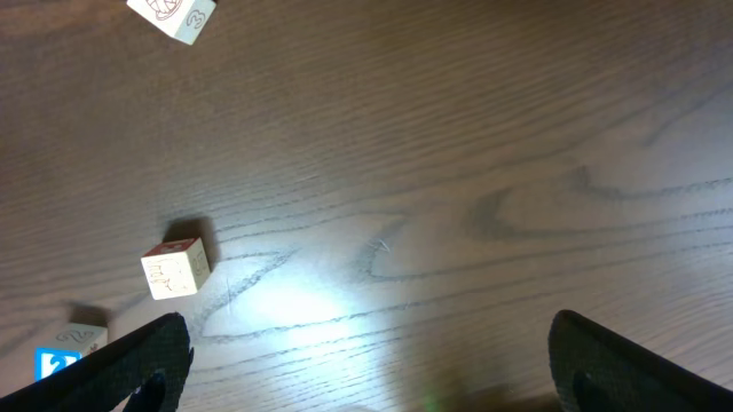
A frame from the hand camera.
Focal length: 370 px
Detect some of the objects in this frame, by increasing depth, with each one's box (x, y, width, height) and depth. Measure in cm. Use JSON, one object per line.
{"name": "small white cube", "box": [141, 238, 69, 62], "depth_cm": 23.8}
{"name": "small white cube", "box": [36, 323, 72, 58], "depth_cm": 26.0}

